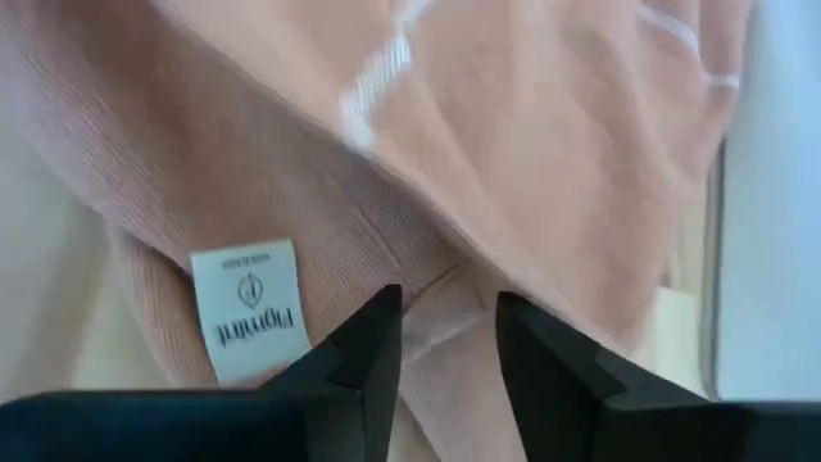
how far is the white label off the gripper centerline, left or right? Roughly is fine.
5 cm left.
what is distance of the white label to the camera
Roughly is fine.
About 11 cm.
